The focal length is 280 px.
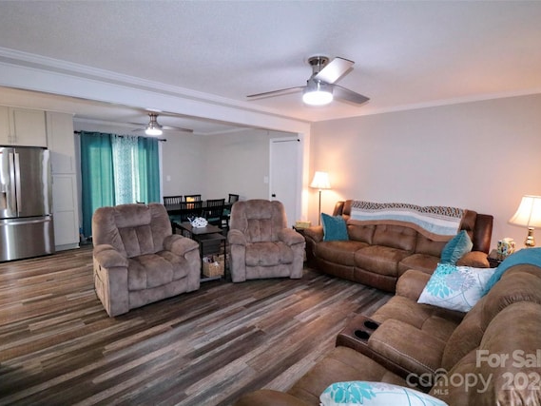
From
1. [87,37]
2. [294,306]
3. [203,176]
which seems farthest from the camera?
[203,176]

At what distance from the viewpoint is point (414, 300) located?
2.21 meters

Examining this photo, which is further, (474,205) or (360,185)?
(360,185)

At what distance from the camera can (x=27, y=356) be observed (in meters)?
2.25

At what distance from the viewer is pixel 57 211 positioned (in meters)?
4.89

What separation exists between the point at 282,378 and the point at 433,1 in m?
2.62

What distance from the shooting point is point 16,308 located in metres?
2.98

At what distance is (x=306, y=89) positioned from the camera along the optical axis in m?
2.33

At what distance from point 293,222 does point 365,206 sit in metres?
1.75

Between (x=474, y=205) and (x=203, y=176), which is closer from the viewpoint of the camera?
(x=474, y=205)

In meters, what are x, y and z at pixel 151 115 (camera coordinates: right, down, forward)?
(-1.93, -1.42, 4.55)

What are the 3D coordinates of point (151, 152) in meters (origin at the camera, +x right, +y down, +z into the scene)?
(-2.76, -1.17, 6.50)

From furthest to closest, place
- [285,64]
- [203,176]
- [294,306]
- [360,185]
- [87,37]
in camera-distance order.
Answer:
[203,176] → [360,185] → [294,306] → [285,64] → [87,37]

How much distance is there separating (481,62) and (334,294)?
2769 mm

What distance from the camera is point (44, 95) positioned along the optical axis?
364 cm

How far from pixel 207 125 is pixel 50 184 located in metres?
3.04

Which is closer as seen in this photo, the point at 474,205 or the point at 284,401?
the point at 284,401

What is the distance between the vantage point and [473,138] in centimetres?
359

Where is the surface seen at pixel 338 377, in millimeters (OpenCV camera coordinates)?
(342, 885, 1416)

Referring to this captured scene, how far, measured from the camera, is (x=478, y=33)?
6.39 ft

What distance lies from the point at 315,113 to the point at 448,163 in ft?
6.84

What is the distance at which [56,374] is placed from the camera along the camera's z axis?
2062 millimetres

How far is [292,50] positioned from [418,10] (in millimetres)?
923
